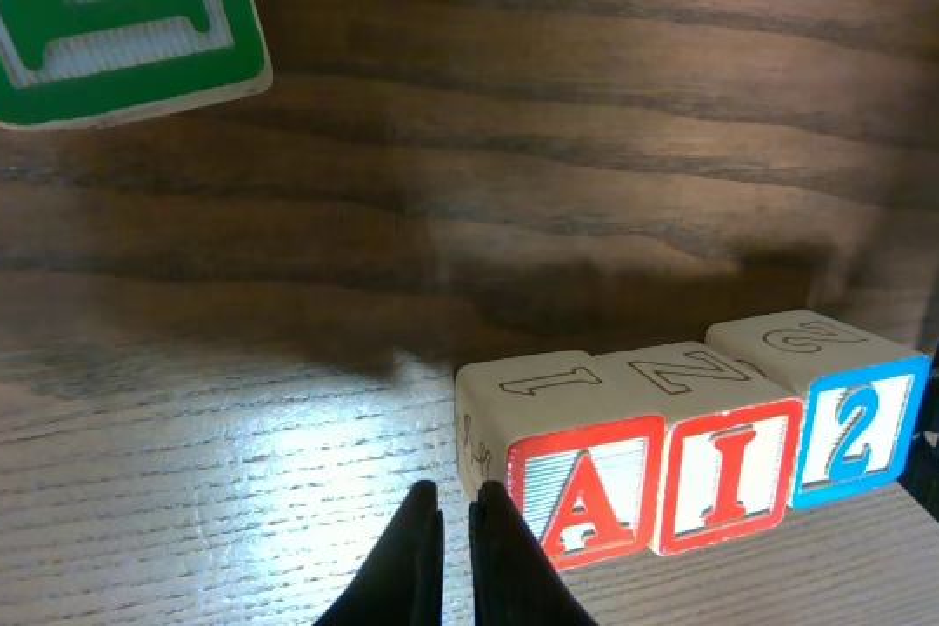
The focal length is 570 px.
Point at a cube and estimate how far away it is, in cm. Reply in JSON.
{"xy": [732, 414], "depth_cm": 10.0}
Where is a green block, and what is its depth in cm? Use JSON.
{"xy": [75, 63], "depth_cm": 5.9}
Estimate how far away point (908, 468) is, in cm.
12.5
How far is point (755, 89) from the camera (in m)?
0.115
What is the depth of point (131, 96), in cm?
6.1
